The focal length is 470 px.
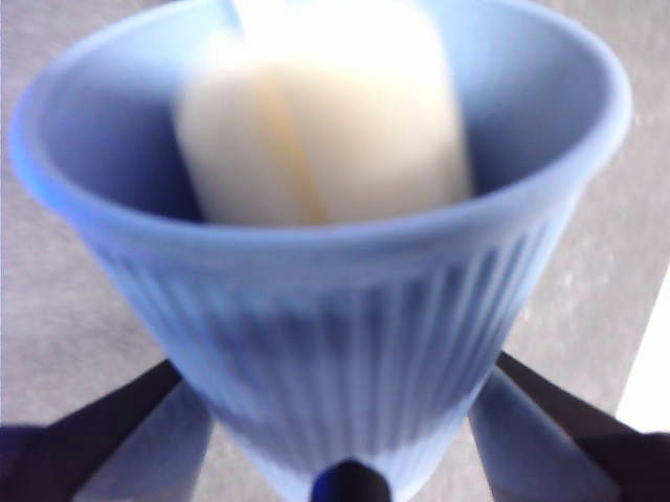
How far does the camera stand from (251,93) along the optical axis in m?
0.11

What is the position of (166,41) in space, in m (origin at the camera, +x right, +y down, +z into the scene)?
(-0.037, -0.044, 0.099)

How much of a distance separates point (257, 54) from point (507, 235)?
0.262ft

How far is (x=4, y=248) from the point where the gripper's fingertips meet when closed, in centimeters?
11.8

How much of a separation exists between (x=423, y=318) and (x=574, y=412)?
0.03m

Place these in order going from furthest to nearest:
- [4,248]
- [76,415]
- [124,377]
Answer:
[124,377]
[4,248]
[76,415]

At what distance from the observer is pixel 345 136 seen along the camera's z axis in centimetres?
12.0

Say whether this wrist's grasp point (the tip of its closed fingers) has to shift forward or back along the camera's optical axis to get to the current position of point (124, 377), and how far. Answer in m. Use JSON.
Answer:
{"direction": "forward", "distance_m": 0.067}

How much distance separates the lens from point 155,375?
90 millimetres

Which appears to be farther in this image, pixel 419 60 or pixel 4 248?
pixel 4 248

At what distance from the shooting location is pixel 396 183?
0.12 meters

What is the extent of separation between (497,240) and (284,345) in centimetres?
3.2

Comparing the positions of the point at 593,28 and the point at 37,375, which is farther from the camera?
the point at 593,28

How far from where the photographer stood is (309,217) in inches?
5.04

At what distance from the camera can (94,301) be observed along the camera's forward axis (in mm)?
182

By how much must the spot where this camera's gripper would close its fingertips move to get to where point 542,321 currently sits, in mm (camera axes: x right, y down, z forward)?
(190, 43, 317)

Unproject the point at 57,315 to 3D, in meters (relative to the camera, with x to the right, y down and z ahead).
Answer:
(-0.105, 0.024, 0.175)

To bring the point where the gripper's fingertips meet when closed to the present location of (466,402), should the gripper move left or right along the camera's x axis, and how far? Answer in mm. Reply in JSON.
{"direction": "right", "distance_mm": 24}

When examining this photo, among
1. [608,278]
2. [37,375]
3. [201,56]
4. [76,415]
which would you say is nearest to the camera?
[76,415]

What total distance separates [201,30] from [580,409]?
105 millimetres

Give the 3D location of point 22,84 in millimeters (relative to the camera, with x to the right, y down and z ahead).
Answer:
(-99, -51, 145)

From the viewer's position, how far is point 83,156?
8.0 cm

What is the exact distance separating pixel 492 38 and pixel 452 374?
66 mm

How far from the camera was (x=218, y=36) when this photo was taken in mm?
106

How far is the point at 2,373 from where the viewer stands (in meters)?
0.17

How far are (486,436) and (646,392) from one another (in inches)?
27.42
